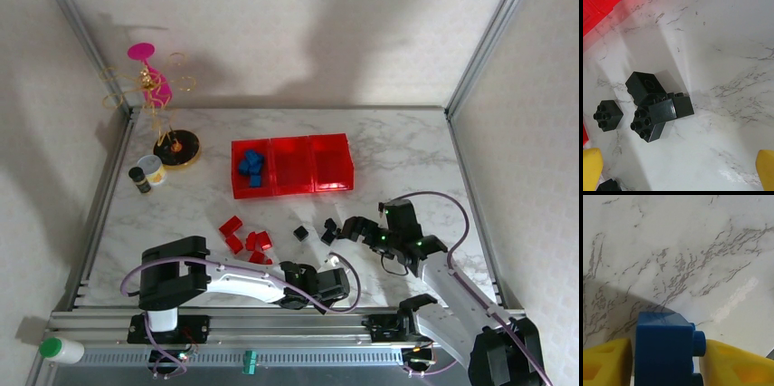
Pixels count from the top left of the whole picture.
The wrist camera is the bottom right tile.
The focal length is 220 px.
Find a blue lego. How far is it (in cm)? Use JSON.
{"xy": [663, 367], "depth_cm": 7.4}
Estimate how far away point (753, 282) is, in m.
0.11
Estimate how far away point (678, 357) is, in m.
0.07
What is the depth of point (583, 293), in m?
0.10
